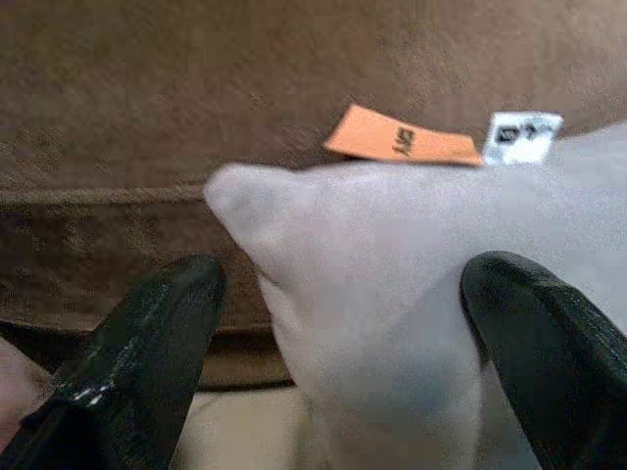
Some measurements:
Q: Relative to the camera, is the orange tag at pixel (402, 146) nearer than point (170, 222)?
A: yes
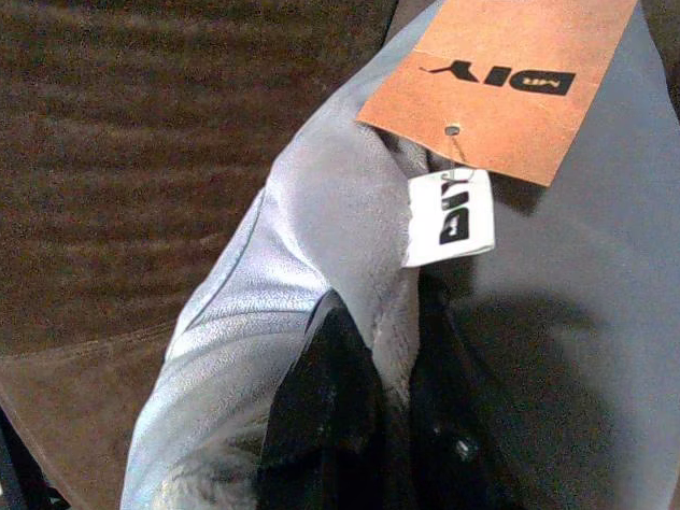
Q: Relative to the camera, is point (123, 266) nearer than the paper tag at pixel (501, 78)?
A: no
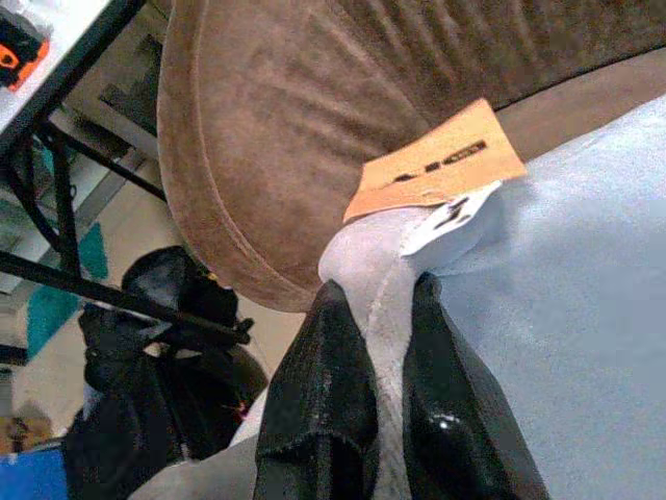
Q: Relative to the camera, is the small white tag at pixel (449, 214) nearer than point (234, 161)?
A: yes
